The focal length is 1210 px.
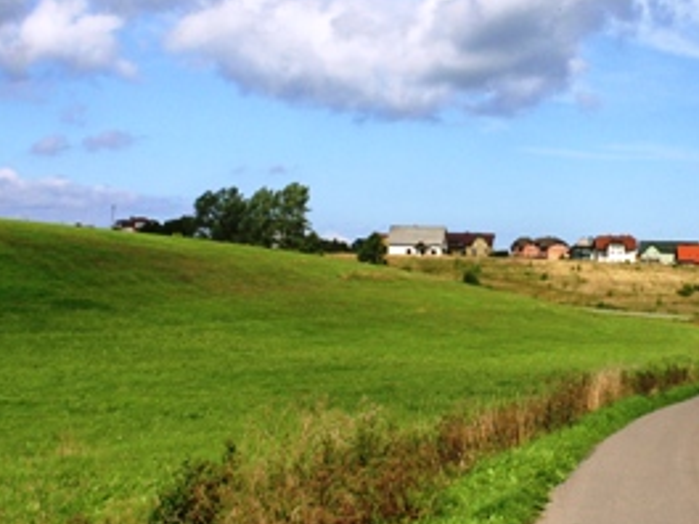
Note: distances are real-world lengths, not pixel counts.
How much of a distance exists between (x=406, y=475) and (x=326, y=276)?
6291cm

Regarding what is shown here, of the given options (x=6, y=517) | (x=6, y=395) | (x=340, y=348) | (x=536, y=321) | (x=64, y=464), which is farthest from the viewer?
(x=536, y=321)

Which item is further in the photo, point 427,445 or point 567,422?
point 567,422

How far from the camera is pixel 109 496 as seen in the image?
15.9 meters

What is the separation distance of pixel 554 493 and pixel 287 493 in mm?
4499

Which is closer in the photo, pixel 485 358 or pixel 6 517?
pixel 6 517

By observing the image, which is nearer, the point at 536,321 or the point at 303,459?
the point at 303,459

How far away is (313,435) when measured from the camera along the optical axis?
43.0 ft

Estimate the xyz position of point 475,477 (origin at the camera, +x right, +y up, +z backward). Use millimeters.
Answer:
(1492, -2545, -14298)

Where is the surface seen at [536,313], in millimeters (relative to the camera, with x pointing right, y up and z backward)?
(10975, -3045, -70647)

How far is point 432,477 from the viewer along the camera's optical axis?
1418 cm

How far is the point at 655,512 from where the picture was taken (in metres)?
12.6

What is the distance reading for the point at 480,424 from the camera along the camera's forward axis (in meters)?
18.5

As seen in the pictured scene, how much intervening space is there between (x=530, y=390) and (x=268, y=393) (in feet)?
23.6

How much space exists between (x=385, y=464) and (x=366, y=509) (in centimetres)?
183

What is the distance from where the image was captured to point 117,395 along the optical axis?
98.1ft

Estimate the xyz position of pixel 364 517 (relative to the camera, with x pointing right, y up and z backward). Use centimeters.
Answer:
(14, -231, -1108)

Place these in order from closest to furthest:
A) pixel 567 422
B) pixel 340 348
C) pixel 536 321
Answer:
pixel 567 422 → pixel 340 348 → pixel 536 321

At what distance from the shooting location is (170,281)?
63647mm

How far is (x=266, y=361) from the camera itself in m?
39.7

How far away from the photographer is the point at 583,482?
1494cm

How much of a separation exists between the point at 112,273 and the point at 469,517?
174 ft

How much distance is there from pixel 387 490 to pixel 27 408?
55.2 feet
